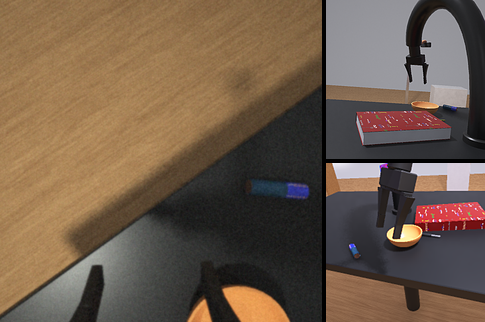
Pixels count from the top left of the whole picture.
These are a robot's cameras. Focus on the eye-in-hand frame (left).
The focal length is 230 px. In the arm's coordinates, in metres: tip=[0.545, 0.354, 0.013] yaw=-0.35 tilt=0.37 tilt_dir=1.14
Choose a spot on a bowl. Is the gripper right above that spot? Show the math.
Bowl: at (246, 308)
Spot straight below the gripper: (148, 236)
Gap right in the picture: about 0.108 m
Gap up in the picture: about -0.083 m
Picture right, in the arm's axes = (cos(yaw), sin(yaw)) = (cos(-0.35), sin(-0.35)) = (0.939, -0.343)
Picture up, in the arm's axes = (-sin(yaw), cos(yaw)) = (0.343, 0.939)
Move = gap right * picture right + gap up * picture up = 0.108 * (0.939, -0.343) + (-0.083) * (0.343, 0.939) = (0.073, -0.115) m
New position = tip + move = (0.545, 0.354) + (0.073, -0.115) = (0.618, 0.239) m
Length of the move = sqrt(0.073^2 + (-0.115)^2) = 0.136 m
Lined up (within 0.02 m)? 0.136 >= 0.02, so no
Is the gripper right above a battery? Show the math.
Battery: at (277, 188)
Spot straight below the gripper: (148, 236)
Gap right in the picture: about 0.144 m
Gap up in the picture: about 0.051 m
Picture right, in the arm's axes = (cos(yaw), sin(yaw)) = (cos(-0.35), sin(-0.35)) = (0.939, -0.343)
Picture up, in the arm's axes = (-sin(yaw), cos(yaw)) = (0.343, 0.939)
Move = gap right * picture right + gap up * picture up = 0.144 * (0.939, -0.343) + 0.051 * (0.343, 0.939) = (0.153, -0.002) m
New position = tip + move = (0.545, 0.354) + (0.153, -0.002) = (0.698, 0.352) m
Length of the move = sqrt(0.153^2 + (-0.002)^2) = 0.153 m
Lined up (within 0.02 m)? 0.153 >= 0.02, so no
